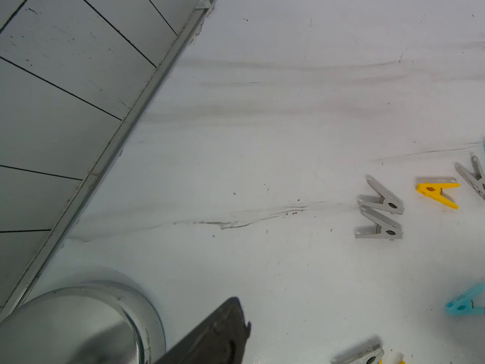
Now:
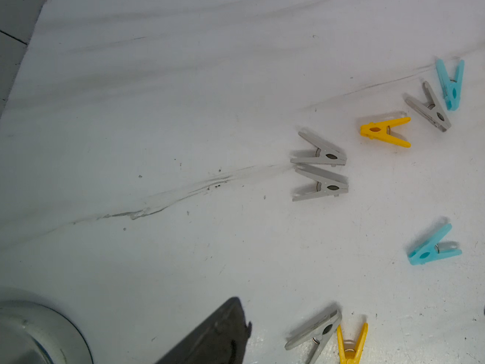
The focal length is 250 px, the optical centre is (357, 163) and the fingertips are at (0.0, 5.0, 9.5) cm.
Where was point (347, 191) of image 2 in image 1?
[401, 238]
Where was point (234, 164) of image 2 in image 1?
[310, 197]
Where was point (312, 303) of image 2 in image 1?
[358, 333]
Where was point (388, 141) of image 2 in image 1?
[439, 200]
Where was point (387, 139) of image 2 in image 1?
[439, 198]
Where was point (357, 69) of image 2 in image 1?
[419, 135]
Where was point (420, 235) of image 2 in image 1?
[457, 288]
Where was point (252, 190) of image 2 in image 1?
[322, 221]
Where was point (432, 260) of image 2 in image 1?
[466, 313]
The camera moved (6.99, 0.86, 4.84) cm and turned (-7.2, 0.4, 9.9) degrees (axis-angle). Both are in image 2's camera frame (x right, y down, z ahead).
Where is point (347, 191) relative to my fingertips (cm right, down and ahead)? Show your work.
In image 1: (401, 238)
Lens distortion: small
Without the rotation = (401, 238) rotated by (7.2, -0.4, -9.9) degrees = (407, 197)
Shift in x = 407 − 347 = 60 px
Pixels from centre = 407 − 357 = 50 px
Depth = (focal length × move right − pixels from centre × move ahead) ÷ shift = (250 × 6.99 − 50 × 4.84) ÷ 60 = (1747.5 − 242) ÷ 60 = 1505.5 ÷ 60 = 25.1 cm
Right of the camera = (x − centre x) × depth ÷ focal length = (347 − 357) × 25.1 ÷ 250 = -1.0 cm
Down from the camera = (y − centre y) × depth ÷ focal length = (191 − 163) × 25.1 ÷ 250 = 2.8 cm
From the fingertips = (right, down, depth) − fingertips = (-1.0, 2.8, 25.1) − (0.0, 5.0, 9.5) = (-1.0, -2.2, 15.6) cm
Between the fingers? no
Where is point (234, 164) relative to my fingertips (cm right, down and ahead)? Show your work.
In image 1: (310, 197)
Lens distortion: small
Without the rotation = (310, 197) rotated by (7.2, -0.4, -9.9) degrees = (313, 173)
Shift in x = 313 − 234 = 79 px
Pixels from centre = 313 − 357 = -44 px
Depth = (focal length × move right − pixels from centre × move ahead) ÷ shift = (250 × 6.99 − (-44) × 4.84) ÷ 79 = (1747.5 − (-212.96)) ÷ 79 = 1960.46 ÷ 79 = 24.8 cm
Right of the camera = (x − centre x) × depth ÷ focal length = (234 − 357) × 24.8 ÷ 250 = -12.2 cm
Down from the camera = (y − centre y) × depth ÷ focal length = (164 − 163) × 24.8 ÷ 250 = 0.1 cm
From the fingertips = (right, down, depth) − fingertips = (-12.2, 0.1, 24.8) − (0.0, 5.0, 9.5) = (-12.2, -4.9, 15.3) cm
Between the fingers? no
